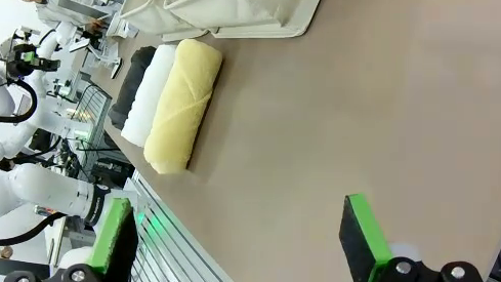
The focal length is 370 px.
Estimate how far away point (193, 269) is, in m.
0.755
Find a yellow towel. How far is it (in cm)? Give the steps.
Pixel: (188, 90)
Edges: (159, 173), (203, 43)
Span in the image = sqrt((203 - 159)**2 + (173 - 43)**2) = 137 px
True span ~ 22.3 cm
Depth = focal length * true span / span in the image = 370 * 22.3 / 137 = 60.2 cm
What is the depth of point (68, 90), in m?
3.864
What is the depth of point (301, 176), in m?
0.399
